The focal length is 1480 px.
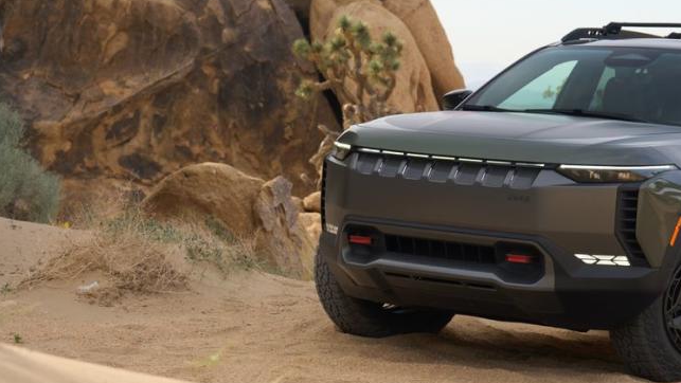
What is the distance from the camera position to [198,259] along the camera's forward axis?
12.1 metres

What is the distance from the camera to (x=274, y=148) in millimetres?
32453

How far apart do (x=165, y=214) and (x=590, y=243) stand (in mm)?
9511

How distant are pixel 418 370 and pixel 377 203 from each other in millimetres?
933

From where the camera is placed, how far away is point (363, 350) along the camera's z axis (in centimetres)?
862

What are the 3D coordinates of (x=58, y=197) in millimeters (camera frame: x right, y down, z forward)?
(-2962, 60, 15785)

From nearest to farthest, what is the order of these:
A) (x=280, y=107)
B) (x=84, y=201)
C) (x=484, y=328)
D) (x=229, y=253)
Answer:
1. (x=484, y=328)
2. (x=229, y=253)
3. (x=84, y=201)
4. (x=280, y=107)

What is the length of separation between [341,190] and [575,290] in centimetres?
148

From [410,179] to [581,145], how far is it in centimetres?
93

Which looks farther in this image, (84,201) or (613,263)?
(84,201)

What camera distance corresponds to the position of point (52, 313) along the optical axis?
9981mm

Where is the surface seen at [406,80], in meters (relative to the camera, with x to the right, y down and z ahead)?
(1.49, -2.51, 33.51)

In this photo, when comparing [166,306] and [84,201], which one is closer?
[166,306]

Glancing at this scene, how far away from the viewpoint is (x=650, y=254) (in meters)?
7.56

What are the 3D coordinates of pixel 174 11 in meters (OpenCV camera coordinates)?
(-3.42, -3.72, 30.73)

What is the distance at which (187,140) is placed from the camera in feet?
103

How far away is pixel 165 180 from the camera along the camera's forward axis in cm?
1669

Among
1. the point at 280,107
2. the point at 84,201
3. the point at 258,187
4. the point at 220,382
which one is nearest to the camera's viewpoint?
the point at 220,382

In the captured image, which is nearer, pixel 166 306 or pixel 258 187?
pixel 166 306

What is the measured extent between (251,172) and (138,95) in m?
3.19

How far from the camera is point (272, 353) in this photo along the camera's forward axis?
8495 mm

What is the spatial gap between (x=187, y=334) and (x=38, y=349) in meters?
1.27

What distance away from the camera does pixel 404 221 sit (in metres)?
7.92
